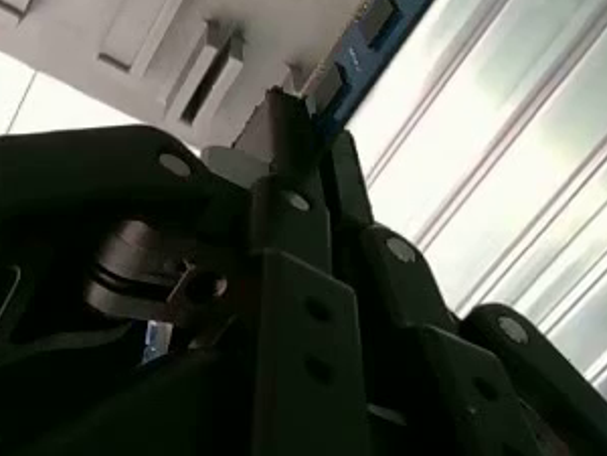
The surface at (470, 371) lies at a distance from the surface at (338, 197) of about 5.0 centimetres.
In this image, the depth of the surface at (102, 82) is roughly 30.2 centimetres.
The photo places the surface at (294, 114) at a depth of 16.1 centimetres.
